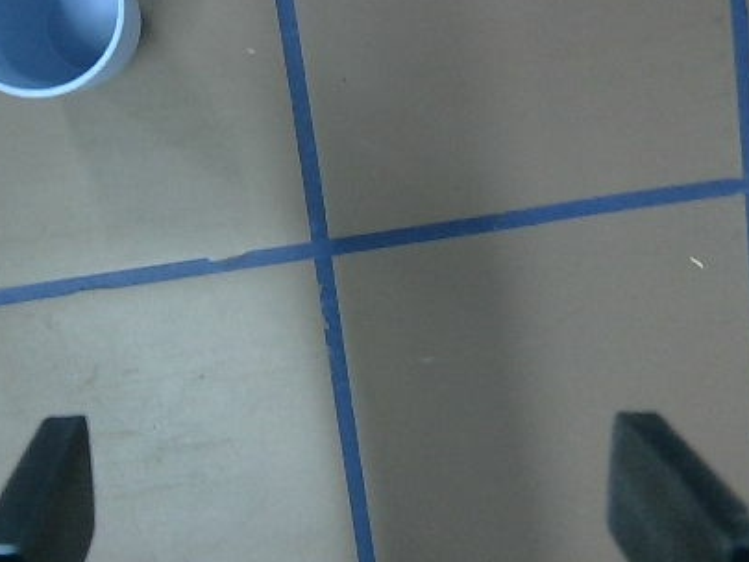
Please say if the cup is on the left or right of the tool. Left.
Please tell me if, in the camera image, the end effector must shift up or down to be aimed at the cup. Up.
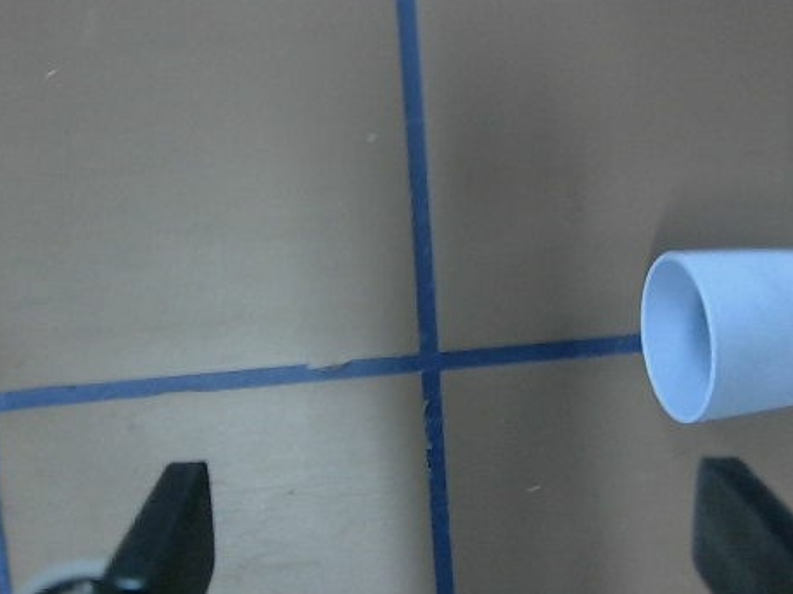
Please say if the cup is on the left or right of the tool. Right.
